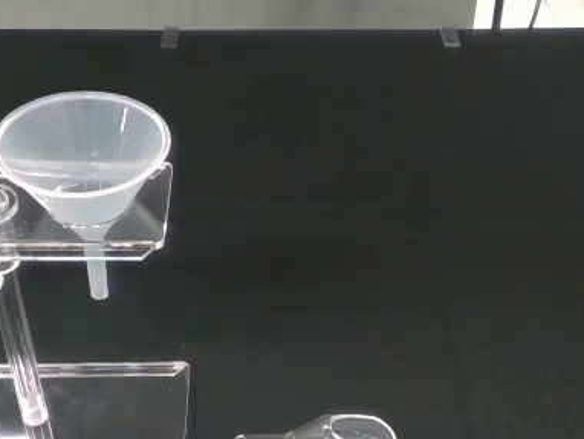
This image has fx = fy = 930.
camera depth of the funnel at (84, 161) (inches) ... 20.0
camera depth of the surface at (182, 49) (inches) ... 39.7
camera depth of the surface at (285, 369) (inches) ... 25.8
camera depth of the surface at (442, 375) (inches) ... 25.8
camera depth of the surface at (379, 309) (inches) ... 27.8
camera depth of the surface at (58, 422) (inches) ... 24.2
